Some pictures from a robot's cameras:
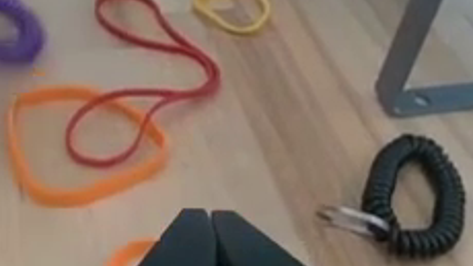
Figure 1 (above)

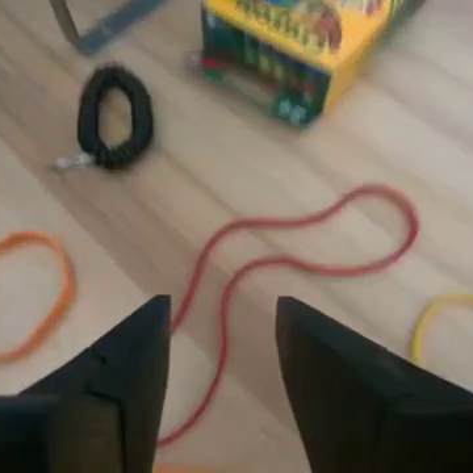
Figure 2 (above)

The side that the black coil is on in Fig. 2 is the left.
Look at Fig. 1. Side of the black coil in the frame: right.
